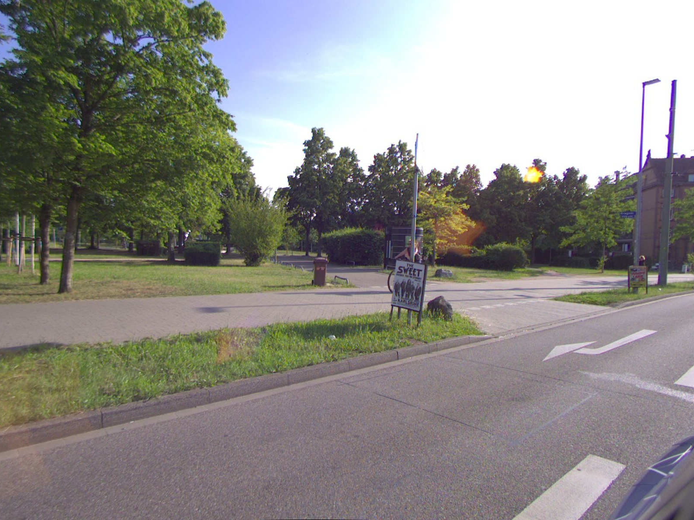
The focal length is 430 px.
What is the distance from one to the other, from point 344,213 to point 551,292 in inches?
1310

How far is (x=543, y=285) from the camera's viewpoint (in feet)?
63.1

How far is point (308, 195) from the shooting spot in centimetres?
4679

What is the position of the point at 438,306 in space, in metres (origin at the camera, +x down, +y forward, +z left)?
(0.96, 9.52, -1.97)

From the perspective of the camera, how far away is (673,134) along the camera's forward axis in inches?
991

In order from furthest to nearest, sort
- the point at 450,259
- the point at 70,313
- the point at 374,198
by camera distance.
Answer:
the point at 374,198, the point at 450,259, the point at 70,313

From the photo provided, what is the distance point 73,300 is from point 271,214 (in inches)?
763

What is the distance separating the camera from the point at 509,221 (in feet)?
180

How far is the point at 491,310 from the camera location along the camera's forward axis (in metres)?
11.3

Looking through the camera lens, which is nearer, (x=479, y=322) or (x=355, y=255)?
(x=479, y=322)

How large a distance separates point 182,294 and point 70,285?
383 cm

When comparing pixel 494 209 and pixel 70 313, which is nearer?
pixel 70 313

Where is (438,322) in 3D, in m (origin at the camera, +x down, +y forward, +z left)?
(1.19, 8.79, -1.81)

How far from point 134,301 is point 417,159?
6.28 m

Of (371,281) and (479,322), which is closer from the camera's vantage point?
(479,322)

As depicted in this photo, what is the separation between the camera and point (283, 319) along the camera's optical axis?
7977 mm

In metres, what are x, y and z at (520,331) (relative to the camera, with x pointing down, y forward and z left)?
(1.39, 8.98, -3.48)

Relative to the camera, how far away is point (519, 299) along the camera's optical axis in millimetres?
13960

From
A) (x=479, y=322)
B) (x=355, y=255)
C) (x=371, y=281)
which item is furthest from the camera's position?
(x=355, y=255)

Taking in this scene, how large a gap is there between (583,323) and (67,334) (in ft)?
34.1

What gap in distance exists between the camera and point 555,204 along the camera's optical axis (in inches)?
2197

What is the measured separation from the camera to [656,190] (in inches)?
2816

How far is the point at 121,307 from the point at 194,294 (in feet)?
7.92
